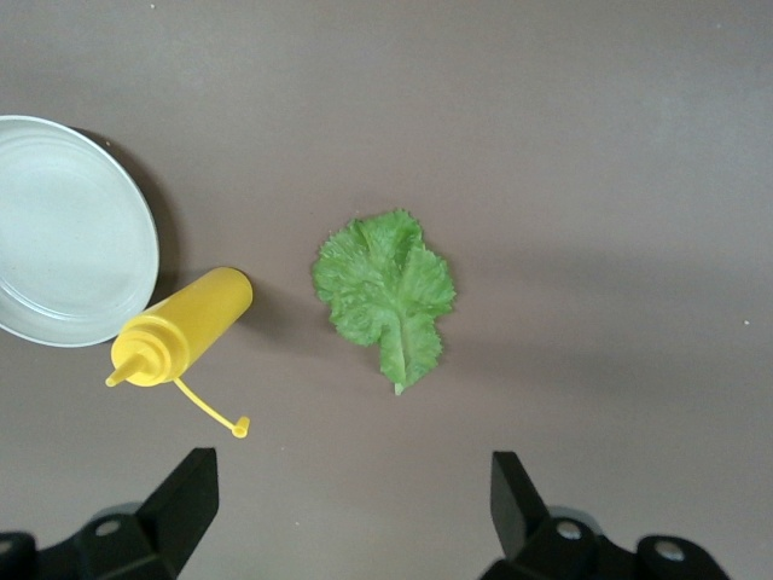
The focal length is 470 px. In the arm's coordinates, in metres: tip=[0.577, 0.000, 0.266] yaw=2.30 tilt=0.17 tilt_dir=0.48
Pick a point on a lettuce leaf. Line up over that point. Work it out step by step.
Lettuce leaf: pixel (384, 286)
Where the gripper would land: (385, 282)
Error right in the image ≈ -0.001 m
Error up in the image ≈ -0.004 m
Image right, in the arm's axes = (cos(yaw), sin(yaw)) = (cos(2.30), sin(2.30)) = (-0.666, 0.746)
Image up, in the arm's axes = (-sin(yaw), cos(yaw)) = (-0.746, -0.666)
Move = error right × image right + error up × image up = -0.001 × (-0.666, 0.746) + (-0.004) × (-0.746, -0.666) = (0.004, 0.002) m
New position = tip + move = (0.577, 0.000) + (0.004, 0.002) = (0.581, 0.002) m
Length of the move = √(0.004² + 0.002²) = 0.004 m
Lined up to begin with (within 0.02 m)? 0.004 < 0.02, so yes
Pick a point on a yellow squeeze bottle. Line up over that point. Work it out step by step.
Yellow squeeze bottle: pixel (164, 338)
Where the gripper would land: (385, 282)
Error right in the image ≈ -0.132 m
Error up in the image ≈ -0.003 m
Image right, in the arm's axes = (cos(yaw), sin(yaw)) = (cos(2.30), sin(2.30)) = (-0.666, 0.746)
Image up, in the arm's axes = (-sin(yaw), cos(yaw)) = (-0.746, -0.666)
Move = error right × image right + error up × image up = -0.132 × (-0.666, 0.746) + (-0.003) × (-0.746, -0.666) = (0.090, -0.096) m
New position = tip + move = (0.577, 0.000) + (0.090, -0.096) = (0.667, -0.096) m
Length of the move = √(0.090² + (-0.096)²) = 0.132 m
Lined up to begin with (within 0.02 m)? 0.132 ≥ 0.02, so no
